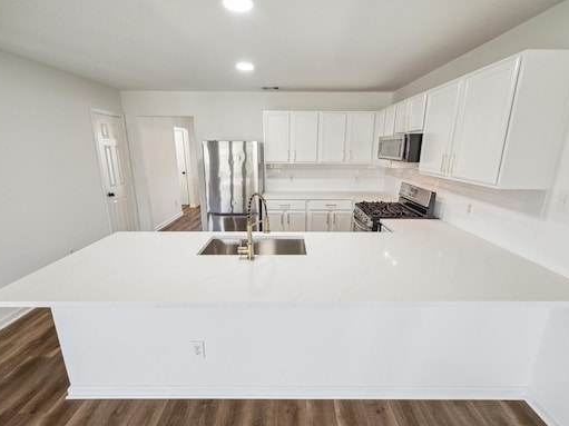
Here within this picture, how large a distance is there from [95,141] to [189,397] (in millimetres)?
3497

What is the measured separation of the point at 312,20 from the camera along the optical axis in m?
1.75

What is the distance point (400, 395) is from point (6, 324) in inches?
134

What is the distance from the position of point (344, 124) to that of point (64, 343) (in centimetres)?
381

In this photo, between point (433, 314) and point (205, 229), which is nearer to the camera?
point (433, 314)

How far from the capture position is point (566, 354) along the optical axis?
1430 millimetres

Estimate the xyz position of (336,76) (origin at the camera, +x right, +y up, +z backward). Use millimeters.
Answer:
(625, 1624, -3138)

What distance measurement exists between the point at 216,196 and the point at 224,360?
2664mm

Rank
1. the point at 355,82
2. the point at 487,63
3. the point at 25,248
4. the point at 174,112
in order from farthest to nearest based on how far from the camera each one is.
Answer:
1. the point at 174,112
2. the point at 355,82
3. the point at 25,248
4. the point at 487,63

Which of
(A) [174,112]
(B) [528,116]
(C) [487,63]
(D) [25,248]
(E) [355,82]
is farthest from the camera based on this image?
(A) [174,112]

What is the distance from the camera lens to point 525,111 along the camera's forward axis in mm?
1460

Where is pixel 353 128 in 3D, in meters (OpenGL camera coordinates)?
(1.02, 1.24, -3.85)

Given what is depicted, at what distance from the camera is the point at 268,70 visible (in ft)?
9.68

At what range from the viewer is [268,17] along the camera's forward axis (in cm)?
171

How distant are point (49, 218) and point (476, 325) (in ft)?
13.2

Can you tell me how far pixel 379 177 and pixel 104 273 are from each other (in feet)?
13.1

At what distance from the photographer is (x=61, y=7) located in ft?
5.34

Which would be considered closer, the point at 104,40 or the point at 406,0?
the point at 406,0

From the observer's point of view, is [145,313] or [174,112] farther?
[174,112]

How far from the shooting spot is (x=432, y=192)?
2703mm

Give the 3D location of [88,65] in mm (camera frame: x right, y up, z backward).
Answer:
(-2081, 1570, -2838)

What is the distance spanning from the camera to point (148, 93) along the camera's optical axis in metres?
4.25

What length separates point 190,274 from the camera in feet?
4.95
